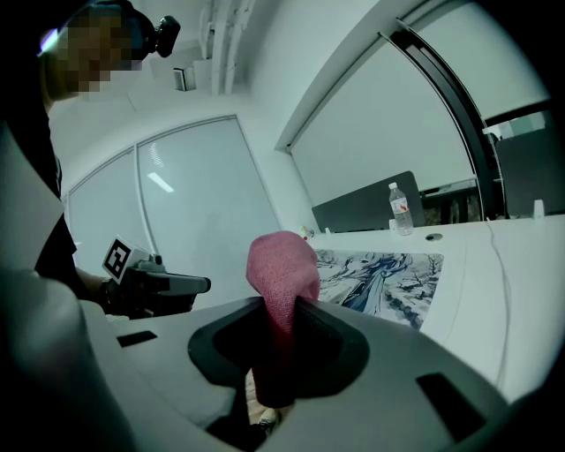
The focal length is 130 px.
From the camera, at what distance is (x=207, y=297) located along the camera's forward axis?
3.467ft

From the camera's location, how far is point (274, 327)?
93mm

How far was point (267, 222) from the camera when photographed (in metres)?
1.31

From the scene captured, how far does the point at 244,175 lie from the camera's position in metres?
1.28

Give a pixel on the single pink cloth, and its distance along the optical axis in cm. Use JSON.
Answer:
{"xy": [281, 269], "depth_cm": 10.7}

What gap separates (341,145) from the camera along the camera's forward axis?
829mm

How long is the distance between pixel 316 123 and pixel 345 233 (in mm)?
922

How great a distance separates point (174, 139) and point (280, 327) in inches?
72.14

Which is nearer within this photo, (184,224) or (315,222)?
(184,224)

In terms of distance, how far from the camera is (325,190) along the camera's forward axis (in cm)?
116.8

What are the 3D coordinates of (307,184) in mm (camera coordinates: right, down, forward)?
(275, -461, 1364)

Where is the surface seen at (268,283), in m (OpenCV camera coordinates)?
(-0.010, 0.044, 0.101)

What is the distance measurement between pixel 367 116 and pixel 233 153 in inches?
48.83

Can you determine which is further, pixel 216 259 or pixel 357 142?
pixel 216 259

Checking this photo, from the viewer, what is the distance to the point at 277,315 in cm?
9.0

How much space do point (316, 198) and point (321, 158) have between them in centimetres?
40.3

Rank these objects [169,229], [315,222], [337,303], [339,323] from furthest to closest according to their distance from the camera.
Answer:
[315,222] → [169,229] → [337,303] → [339,323]

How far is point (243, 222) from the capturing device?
1235mm
